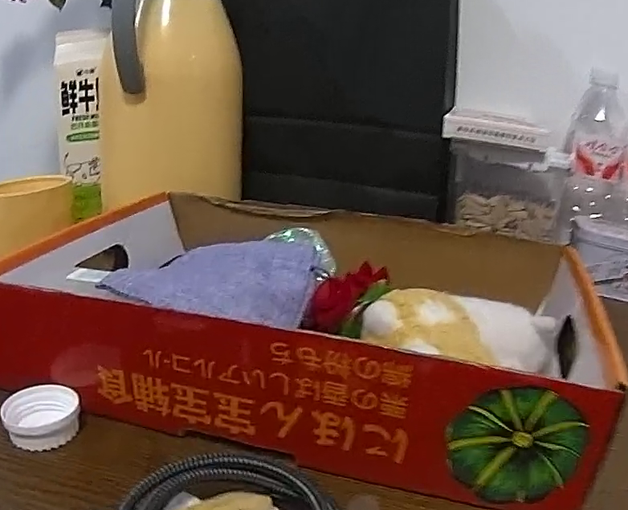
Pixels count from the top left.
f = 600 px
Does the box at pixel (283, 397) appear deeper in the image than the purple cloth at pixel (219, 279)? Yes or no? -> no
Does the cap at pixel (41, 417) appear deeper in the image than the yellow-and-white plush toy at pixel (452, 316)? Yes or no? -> no
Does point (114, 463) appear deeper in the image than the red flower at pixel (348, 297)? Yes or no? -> no
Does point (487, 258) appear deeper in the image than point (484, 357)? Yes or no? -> yes
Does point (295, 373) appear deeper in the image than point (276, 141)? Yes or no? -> no
